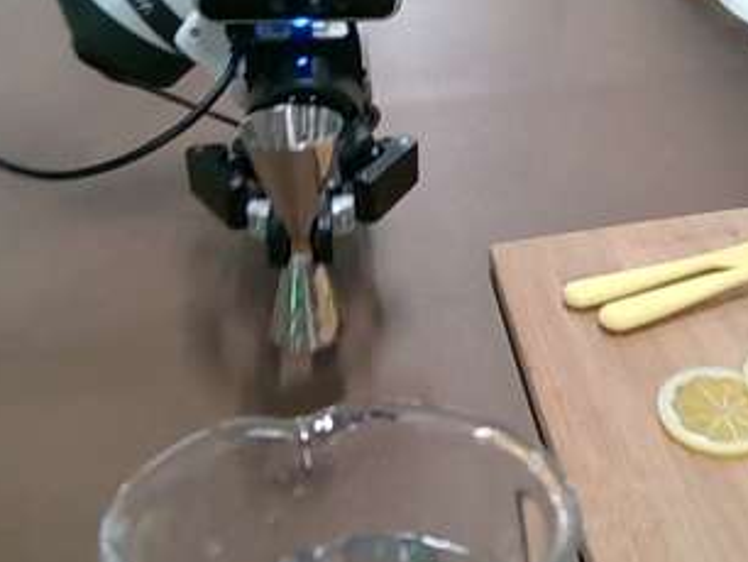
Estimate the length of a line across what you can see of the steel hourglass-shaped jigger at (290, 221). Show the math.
Real size ~ 13.2 cm
Edge pixels: (290, 103), (290, 350)
Size in the image = 350 - 103 = 247 px
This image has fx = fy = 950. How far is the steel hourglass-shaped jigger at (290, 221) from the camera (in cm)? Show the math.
Depth = focal length * real size / size in the image = 950 * 13.2 / 247 = 50.8 cm
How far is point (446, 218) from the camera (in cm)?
66.3
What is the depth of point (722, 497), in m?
0.406
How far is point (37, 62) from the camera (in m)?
1.016
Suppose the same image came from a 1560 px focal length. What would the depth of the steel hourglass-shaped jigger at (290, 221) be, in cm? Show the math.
Depth = focal length * real size / size in the image = 1560 * 13.2 / 247 = 83.4 cm
